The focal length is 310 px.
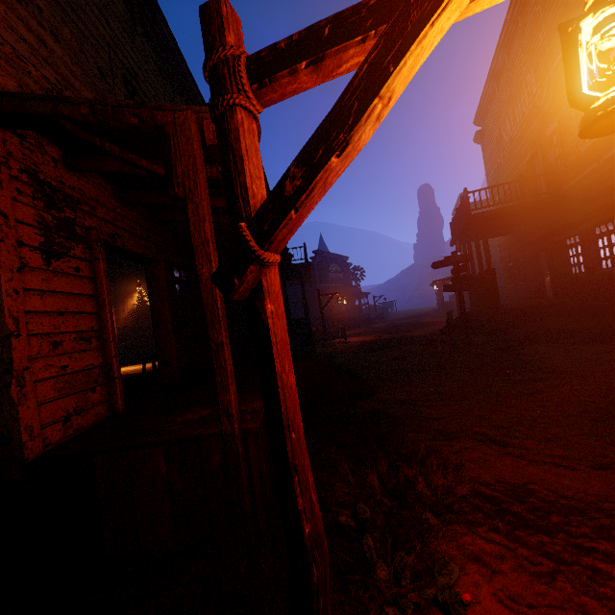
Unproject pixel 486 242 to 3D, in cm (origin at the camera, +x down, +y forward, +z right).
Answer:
(-257, 1220, 711)

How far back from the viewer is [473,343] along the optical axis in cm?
1114

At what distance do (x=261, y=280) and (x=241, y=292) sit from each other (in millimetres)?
107

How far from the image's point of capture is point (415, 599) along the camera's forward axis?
1.79 metres

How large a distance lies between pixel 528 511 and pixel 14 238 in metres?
5.06

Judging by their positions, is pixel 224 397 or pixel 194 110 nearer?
pixel 224 397

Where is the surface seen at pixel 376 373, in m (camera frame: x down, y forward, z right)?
(1.85, 8.65, 1.93)

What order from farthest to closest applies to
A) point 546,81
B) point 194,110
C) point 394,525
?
point 546,81 > point 194,110 > point 394,525

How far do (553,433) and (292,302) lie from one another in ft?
96.8

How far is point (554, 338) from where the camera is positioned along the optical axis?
955cm

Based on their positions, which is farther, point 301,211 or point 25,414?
point 25,414

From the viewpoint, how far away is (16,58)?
312 cm

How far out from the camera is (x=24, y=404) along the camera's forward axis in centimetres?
265

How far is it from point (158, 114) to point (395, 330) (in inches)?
806

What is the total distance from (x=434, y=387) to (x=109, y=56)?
834 centimetres

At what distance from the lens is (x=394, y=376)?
26.2ft

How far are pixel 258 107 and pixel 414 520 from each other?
2.87 metres

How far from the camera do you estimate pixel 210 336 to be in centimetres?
249

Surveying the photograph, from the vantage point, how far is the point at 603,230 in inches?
374

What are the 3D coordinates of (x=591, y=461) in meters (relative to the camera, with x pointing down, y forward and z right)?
(1.56, 3.11, 2.87)

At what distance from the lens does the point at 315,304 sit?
3384cm

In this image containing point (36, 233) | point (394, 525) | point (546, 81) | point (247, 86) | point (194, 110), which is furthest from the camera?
point (546, 81)

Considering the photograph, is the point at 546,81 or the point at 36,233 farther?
the point at 546,81
